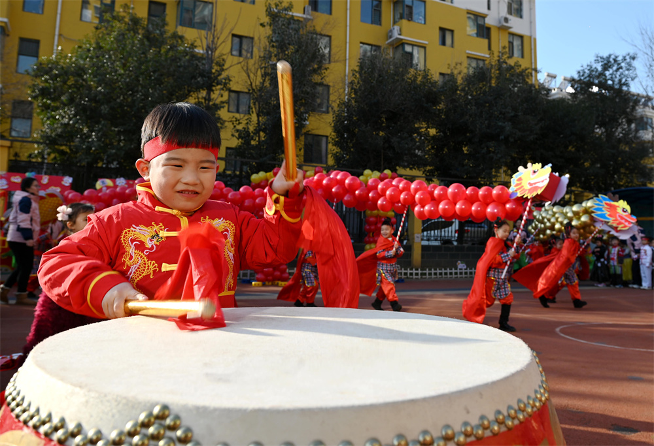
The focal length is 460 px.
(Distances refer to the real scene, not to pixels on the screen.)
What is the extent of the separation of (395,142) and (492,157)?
3.22 m

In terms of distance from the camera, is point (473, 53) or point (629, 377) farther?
point (473, 53)

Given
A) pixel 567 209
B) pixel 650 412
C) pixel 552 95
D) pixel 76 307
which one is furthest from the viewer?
pixel 552 95

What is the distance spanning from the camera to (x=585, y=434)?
248 centimetres

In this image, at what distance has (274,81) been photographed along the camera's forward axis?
13.7 meters

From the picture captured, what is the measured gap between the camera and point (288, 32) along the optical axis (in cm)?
1388

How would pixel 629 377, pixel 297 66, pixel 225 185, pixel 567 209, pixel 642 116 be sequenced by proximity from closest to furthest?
pixel 629 377
pixel 567 209
pixel 225 185
pixel 297 66
pixel 642 116

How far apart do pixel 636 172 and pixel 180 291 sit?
20.0m

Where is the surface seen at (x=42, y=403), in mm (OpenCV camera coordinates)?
(-474, 301, 759)

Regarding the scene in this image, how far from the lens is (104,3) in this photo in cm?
1410

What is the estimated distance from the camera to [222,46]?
1616cm

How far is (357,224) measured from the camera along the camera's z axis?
39.9ft

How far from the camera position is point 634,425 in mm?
2639

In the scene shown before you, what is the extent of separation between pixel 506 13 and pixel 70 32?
1831 cm

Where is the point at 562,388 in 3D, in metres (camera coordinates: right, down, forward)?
(1.69, 1.19, 3.27)

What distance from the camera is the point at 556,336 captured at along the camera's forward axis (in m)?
5.29

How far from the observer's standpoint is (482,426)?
724 millimetres

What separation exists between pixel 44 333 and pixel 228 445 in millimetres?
2165

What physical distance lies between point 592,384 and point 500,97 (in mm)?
13465

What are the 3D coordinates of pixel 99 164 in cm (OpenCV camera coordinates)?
(-551, -143, 1105)

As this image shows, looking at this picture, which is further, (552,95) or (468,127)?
(552,95)

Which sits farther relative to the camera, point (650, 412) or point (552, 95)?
point (552, 95)

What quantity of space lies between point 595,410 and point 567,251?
481 centimetres
